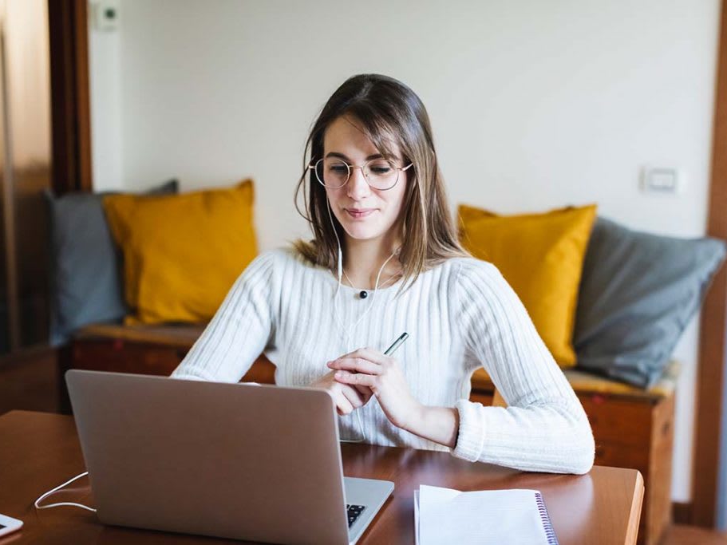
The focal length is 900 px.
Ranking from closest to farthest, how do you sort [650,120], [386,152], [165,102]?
[386,152] → [650,120] → [165,102]

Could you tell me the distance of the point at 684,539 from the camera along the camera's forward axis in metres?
2.67

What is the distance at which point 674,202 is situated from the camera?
274cm

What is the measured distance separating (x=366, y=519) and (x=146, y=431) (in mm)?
289

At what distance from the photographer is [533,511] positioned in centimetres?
112

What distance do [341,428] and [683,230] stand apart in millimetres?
1617

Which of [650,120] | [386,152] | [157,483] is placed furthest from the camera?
[650,120]

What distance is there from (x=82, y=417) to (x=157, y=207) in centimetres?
214

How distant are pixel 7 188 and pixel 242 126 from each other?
1.50 meters

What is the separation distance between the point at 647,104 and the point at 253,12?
1.40 m

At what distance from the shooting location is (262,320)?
166 cm

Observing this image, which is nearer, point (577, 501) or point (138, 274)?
point (577, 501)

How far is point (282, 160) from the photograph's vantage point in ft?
10.6

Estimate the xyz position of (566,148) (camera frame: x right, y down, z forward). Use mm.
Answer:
(643, -395, 2857)

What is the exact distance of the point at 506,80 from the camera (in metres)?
2.90

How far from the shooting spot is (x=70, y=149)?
3420mm

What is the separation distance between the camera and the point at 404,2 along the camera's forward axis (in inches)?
118

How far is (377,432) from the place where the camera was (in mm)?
1510

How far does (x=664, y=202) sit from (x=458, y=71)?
0.78m

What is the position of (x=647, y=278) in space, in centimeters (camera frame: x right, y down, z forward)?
(79, 2, 251)

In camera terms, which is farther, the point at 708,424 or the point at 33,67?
the point at 33,67

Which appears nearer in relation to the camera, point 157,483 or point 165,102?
point 157,483

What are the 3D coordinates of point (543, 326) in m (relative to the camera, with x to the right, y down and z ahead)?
(0.51, 0.15, 2.55)
